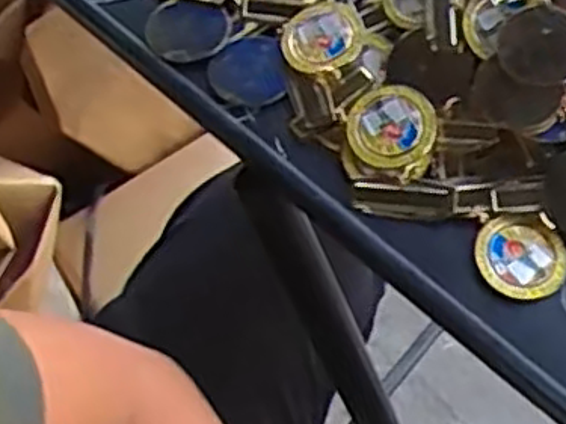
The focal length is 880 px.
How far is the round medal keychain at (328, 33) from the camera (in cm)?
40.4
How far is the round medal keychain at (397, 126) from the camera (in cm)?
37.8
